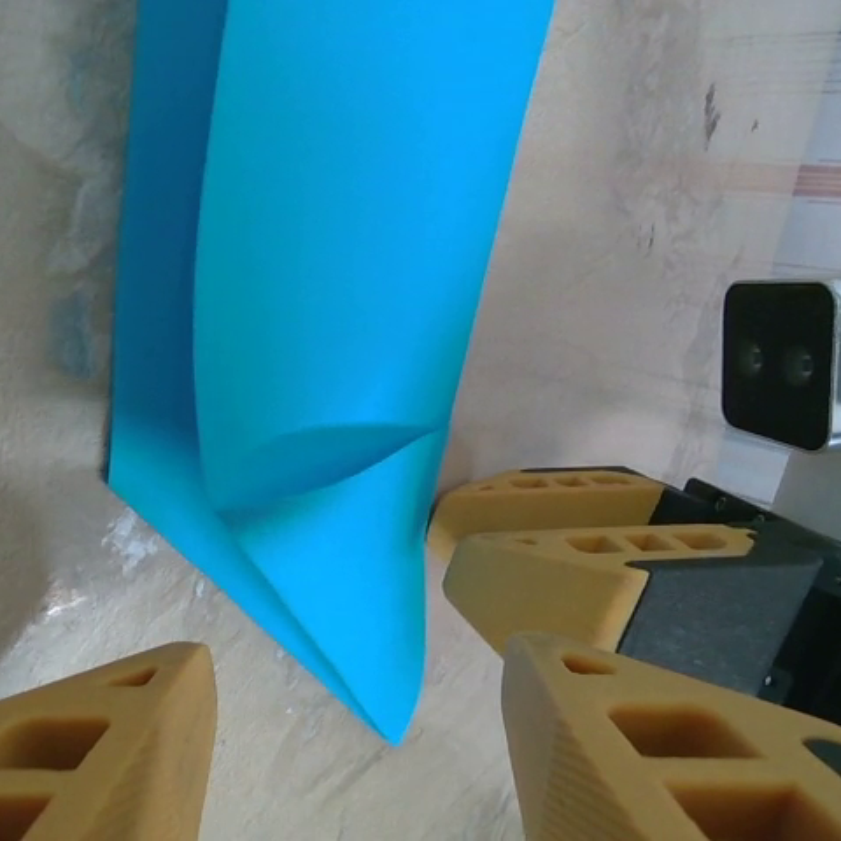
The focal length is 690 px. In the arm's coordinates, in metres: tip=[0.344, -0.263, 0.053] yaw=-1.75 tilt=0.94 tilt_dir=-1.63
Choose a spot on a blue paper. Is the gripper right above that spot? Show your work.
Blue paper: pixel (277, 465)
Where the gripper would land: (178, 574)
Gap right in the picture ≈ 0.018 m
Gap up in the picture ≈ 0.015 m
Picture right, in the arm's axes = (cos(yaw), sin(yaw)) = (cos(-1.75), sin(-1.75)) = (-0.178, -0.984)
Picture up, in the arm's axes = (-sin(yaw), cos(yaw)) = (0.984, -0.178)
Move = gap right · picture right + gap up · picture up = 0.018 · (-0.178, -0.984) + 0.015 · (0.984, -0.178) = (0.012, -0.020) m
New position = tip + move = (0.344, -0.263) + (0.012, -0.020) = (0.356, -0.283) m
Distance to move = √(0.012² + (-0.020)²) = 0.023 m
Lined up (within 0.02 m)? 0.023 ≥ 0.02, so no
